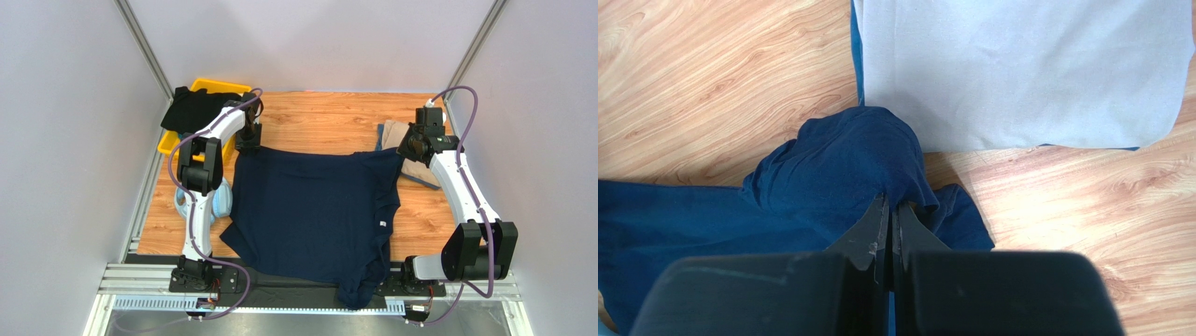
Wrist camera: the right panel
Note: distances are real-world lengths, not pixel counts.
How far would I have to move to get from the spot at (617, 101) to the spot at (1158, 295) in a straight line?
It's about 64 centimeters.

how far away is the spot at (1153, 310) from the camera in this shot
Roughly 28 centimeters from the viewpoint.

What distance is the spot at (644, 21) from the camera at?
The camera is 35 centimeters from the spot at (644, 21).

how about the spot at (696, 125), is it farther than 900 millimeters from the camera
No

